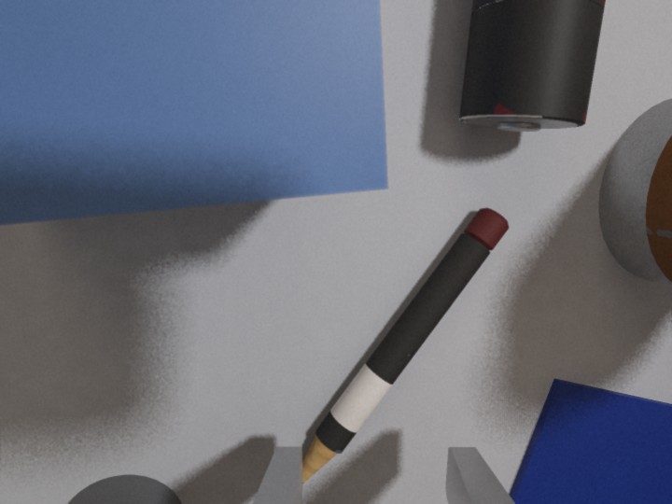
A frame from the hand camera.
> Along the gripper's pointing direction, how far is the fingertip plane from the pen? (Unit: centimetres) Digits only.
1.2
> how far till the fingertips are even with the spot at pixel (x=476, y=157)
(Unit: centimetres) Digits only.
2.6
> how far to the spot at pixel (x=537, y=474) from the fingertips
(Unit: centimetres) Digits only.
6.2
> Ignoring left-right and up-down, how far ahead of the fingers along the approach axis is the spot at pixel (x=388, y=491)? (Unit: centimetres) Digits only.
1.8
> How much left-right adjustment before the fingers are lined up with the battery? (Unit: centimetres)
2.8 to the right
